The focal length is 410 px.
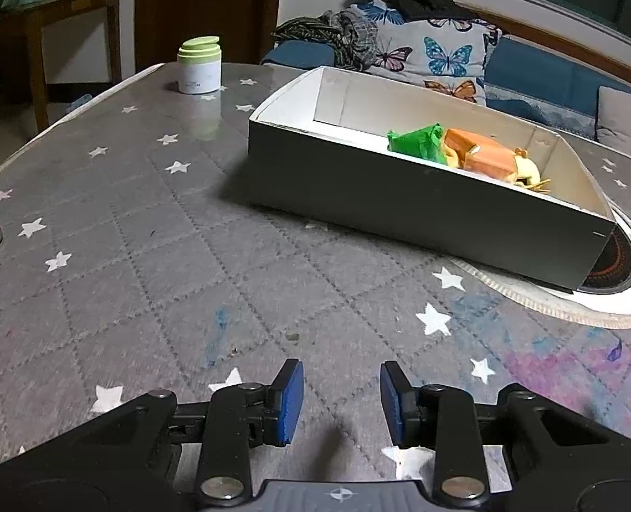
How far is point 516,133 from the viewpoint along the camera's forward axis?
39.7 cm

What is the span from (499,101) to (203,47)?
1.66 metres

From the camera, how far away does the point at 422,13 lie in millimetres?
1477

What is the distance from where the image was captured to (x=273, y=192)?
308mm

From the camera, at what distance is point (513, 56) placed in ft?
5.35

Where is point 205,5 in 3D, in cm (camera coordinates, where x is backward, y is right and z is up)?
(-201.2, -66.0, 145.3)

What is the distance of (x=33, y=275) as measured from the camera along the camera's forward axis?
24.2cm

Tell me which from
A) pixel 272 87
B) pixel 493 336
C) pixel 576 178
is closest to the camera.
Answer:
pixel 493 336

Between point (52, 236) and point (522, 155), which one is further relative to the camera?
point (522, 155)

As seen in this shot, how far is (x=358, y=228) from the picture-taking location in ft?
1.01

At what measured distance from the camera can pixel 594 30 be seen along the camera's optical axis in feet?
6.18

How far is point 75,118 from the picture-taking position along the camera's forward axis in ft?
1.50

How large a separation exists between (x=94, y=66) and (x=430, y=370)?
2.77 metres

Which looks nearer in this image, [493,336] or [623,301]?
[493,336]

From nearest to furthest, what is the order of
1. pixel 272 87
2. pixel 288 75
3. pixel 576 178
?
pixel 576 178, pixel 272 87, pixel 288 75

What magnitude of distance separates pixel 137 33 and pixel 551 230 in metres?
2.52

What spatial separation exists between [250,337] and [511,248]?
0.20 m

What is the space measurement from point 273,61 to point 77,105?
1646mm

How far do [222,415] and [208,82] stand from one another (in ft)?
1.76

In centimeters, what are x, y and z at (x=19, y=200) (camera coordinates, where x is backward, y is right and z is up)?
(-30.9, -27.6, 5.3)

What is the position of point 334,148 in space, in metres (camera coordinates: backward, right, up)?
(-0.269, 0.012, 0.072)

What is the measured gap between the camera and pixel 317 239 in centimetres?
30.0

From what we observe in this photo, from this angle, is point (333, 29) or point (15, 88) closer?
point (333, 29)
